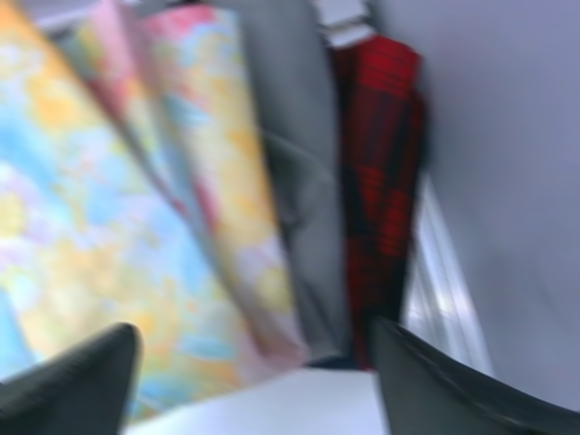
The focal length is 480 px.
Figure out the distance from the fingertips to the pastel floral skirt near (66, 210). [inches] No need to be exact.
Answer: 4 inches
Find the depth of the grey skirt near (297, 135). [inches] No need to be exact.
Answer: 9 inches
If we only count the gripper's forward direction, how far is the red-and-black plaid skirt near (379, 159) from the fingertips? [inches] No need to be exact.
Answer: 5 inches
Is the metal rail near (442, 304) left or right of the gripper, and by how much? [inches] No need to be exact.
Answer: right: 4 inches
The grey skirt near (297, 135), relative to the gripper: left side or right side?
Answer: right
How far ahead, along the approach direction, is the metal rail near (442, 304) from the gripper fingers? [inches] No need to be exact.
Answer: 4 inches
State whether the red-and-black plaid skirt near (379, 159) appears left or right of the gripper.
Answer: right
